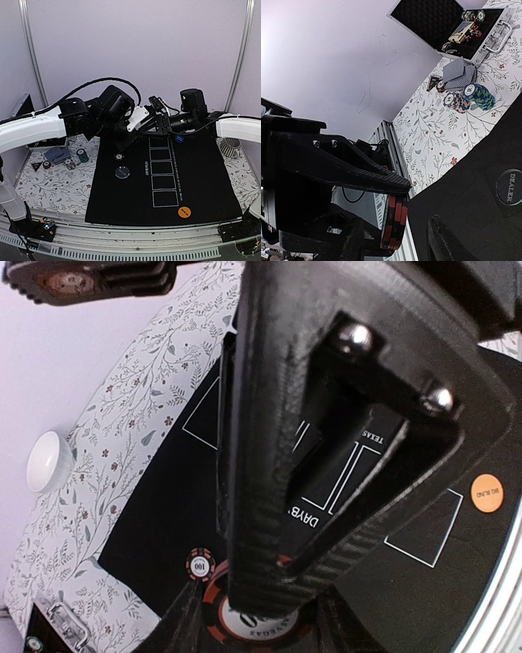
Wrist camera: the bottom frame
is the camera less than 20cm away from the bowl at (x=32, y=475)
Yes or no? No
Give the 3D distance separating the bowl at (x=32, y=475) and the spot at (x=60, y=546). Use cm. Around 14.8cm, point to point.
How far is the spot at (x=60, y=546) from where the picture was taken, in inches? Around 16.3in.
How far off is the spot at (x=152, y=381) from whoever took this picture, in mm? Looks like 470mm.
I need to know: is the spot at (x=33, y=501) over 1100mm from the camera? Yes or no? No
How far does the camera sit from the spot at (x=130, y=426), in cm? That's 45.0cm.
